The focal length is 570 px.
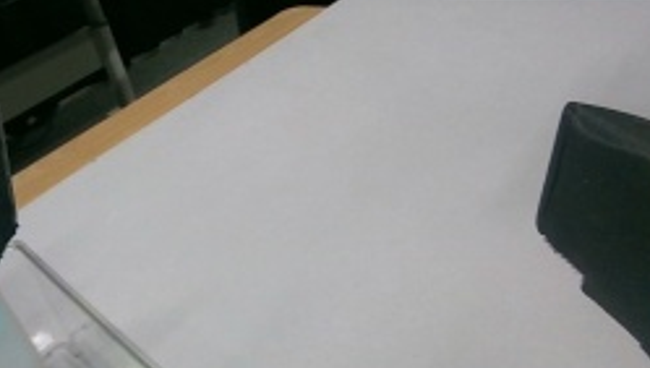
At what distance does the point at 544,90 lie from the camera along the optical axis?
0.444m

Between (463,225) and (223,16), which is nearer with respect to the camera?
(463,225)

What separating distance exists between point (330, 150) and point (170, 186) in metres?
0.121

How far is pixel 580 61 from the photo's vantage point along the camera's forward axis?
0.473m

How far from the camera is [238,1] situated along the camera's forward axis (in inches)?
61.35

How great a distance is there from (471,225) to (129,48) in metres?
2.304

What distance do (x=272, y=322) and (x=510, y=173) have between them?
17.6 centimetres

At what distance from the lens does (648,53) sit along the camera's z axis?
46.6 cm

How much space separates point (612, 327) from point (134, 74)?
7.515ft

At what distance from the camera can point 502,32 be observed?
539 mm

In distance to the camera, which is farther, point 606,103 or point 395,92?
point 395,92

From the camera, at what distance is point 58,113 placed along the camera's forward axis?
6.817 feet

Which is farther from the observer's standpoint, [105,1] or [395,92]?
[105,1]

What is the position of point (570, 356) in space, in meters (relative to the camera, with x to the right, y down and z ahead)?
(0.101, 0.072, 0.262)

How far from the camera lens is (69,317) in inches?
12.01

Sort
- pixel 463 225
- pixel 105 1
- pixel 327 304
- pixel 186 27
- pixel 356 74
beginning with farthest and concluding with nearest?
pixel 186 27, pixel 105 1, pixel 356 74, pixel 463 225, pixel 327 304

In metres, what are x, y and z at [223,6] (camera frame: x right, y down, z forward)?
(-0.498, -0.873, 2.689)

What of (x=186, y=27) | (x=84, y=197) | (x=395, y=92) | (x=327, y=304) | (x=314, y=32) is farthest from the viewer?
(x=186, y=27)

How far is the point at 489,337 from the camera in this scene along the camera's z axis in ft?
0.897

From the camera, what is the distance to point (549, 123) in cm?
40.7

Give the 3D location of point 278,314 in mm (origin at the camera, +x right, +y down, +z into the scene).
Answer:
(-25, 68, 300)

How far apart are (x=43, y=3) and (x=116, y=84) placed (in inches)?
13.81

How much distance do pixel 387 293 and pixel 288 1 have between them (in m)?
1.293
